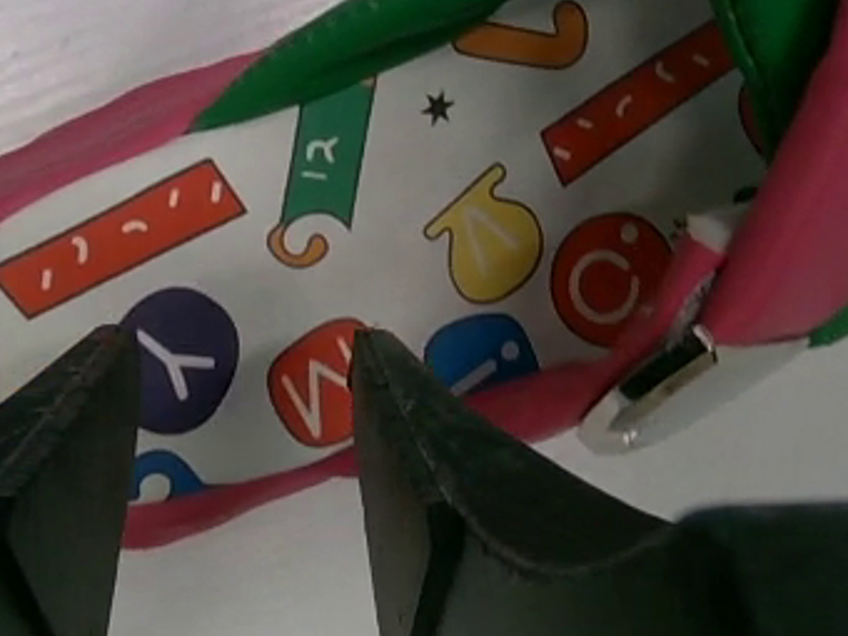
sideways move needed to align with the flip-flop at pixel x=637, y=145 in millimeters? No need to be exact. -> 73 mm to the right
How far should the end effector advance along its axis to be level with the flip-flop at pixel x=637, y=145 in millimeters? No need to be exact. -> 47 mm
